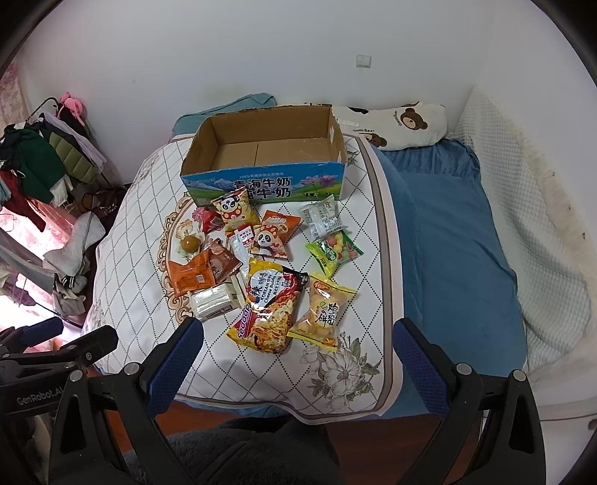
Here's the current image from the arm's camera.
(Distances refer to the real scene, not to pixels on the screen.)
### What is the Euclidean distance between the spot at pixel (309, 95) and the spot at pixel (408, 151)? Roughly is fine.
approx. 65 cm

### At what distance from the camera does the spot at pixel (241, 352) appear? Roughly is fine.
approx. 37 cm

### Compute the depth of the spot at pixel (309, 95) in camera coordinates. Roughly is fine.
approx. 112 cm

